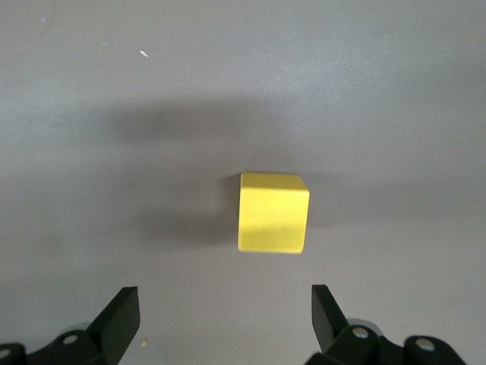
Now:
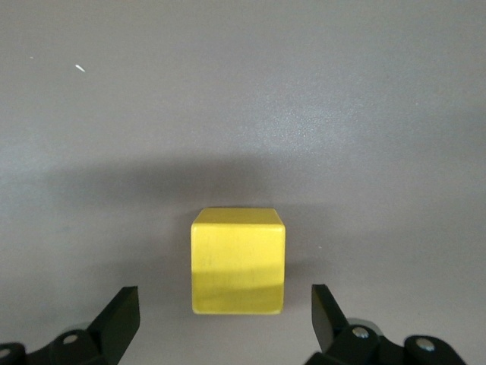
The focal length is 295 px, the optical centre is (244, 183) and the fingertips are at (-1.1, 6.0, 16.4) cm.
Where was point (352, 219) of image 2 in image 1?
[358, 186]
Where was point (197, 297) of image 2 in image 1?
[242, 240]
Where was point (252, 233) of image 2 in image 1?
[285, 196]
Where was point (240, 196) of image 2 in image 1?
[271, 162]
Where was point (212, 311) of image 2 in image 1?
[252, 248]
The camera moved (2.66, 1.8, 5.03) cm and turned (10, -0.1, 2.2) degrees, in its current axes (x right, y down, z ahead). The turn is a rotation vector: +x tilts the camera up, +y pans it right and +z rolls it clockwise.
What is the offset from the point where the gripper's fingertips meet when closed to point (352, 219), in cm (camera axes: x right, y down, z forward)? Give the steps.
In image 1: (358, 186)
Lens distortion: small, but the parallax is too slight for a reliable depth
Estimated depth ≈ 19.9 cm
Right of the camera = (x - centre x) × depth / focal length = (352 - 244) × 19.9 / 295 = 7.3 cm
Down from the camera = (y - centre y) × depth / focal length = (219 - 183) × 19.9 / 295 = 2.4 cm
Offset = (right, down, depth) - fingertips = (7.3, 2.4, 19.9) - (-1.1, 6.0, 16.4) = (8.4, -3.6, 3.5) cm
If I closed now, would that point be between the fingertips? no
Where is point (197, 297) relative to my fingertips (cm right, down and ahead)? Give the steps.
In image 1: (242, 240)
Lens distortion: small
Corrected for the turn = (242, 240) rotated by (-10, 0.1, -2.2) degrees = (246, 296)
Disparity in x = 246 - 197 = 49 px
Pixels from centre = 246 - 244 = 2 px
Depth = (focal length × move right - pixels from centre × move ahead) / disparity = (295 × 2.66 - 2 × 5.03) / 49 = (784.7 - 10.06) / 49 = 774.64 / 49 = 15.8 cm
Right of the camera = (x - centre x) × depth / focal length = (197 - 244) × 15.8 / 295 = -2.5 cm
Down from the camera = (y - centre y) × depth / focal length = (297 - 183) × 15.8 / 295 = 6.1 cm
Offset = (right, down, depth) - fingertips = (-2.5, 6.1, 15.8) - (-1.1, 6.0, 16.4) = (-1.4, 0.1, -0.6) cm
If I closed now, would that point be between the fingertips? yes
